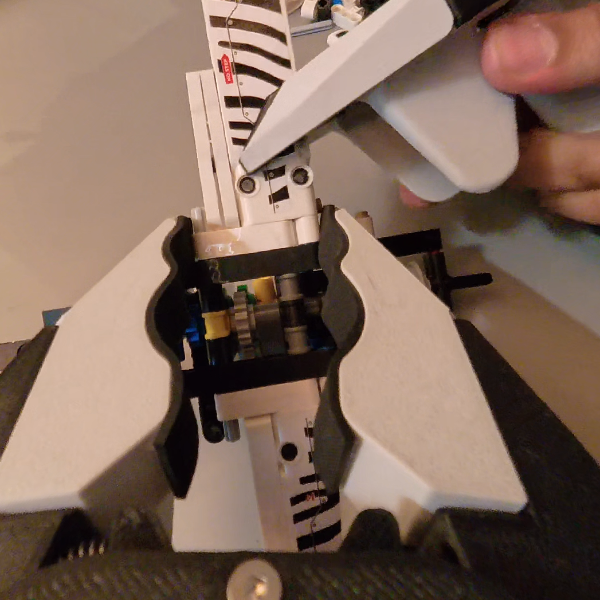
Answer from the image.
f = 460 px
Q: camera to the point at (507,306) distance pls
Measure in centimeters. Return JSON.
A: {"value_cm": 19.1}
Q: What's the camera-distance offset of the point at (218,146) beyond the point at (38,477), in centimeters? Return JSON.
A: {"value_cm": 6.9}
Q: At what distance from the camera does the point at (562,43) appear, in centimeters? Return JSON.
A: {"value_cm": 12.1}
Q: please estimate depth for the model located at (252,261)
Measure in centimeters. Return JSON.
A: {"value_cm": 12.8}
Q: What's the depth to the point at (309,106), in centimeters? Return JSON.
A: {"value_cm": 12.3}
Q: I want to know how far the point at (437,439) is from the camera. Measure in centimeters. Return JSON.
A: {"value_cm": 7.4}
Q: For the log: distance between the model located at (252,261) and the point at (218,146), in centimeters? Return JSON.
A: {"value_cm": 3.7}
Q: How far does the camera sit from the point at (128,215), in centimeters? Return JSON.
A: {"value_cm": 23.1}
